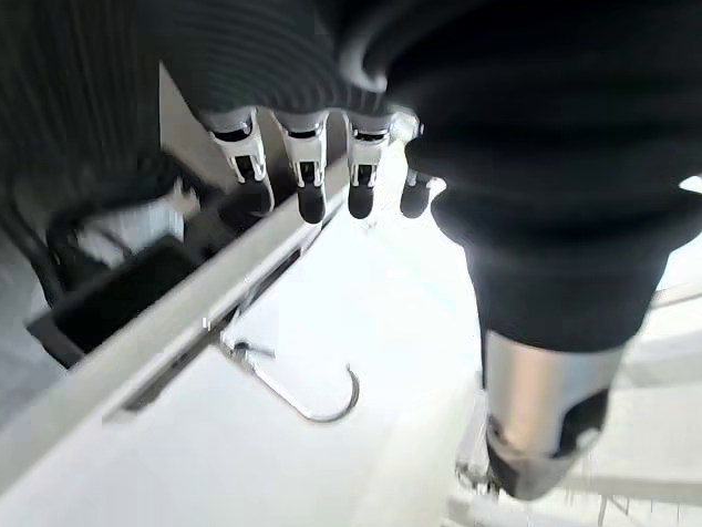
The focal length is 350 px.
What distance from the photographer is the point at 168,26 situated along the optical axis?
0.255 feet

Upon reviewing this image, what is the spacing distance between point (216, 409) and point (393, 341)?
54.4cm

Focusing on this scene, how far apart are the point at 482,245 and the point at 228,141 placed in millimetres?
109

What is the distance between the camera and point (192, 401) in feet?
2.464

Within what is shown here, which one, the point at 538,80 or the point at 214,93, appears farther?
the point at 214,93

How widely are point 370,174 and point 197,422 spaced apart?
0.765 m

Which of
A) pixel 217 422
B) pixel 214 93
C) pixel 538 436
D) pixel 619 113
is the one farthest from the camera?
pixel 217 422

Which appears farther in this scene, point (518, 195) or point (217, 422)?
point (217, 422)

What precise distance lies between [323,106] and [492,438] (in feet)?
0.277

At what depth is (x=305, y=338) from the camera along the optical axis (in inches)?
36.70

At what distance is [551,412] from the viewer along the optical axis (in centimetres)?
6.0

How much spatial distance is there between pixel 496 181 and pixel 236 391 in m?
0.866

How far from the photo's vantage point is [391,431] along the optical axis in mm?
978

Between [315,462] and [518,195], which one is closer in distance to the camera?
[518,195]

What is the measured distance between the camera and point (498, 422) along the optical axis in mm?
67

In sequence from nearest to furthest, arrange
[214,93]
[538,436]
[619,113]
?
[619,113] < [538,436] < [214,93]

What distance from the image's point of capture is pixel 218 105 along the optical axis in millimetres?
91

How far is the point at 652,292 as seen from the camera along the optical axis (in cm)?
4.9

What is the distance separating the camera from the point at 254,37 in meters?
0.071

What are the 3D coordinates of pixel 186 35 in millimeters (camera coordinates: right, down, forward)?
(-33, -45, 73)

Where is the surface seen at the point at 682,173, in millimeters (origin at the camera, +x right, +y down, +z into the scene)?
(40, -11, 41)

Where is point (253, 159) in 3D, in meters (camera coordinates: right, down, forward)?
(-0.044, -0.046, 0.160)

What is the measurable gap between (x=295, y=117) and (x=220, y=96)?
2.7cm
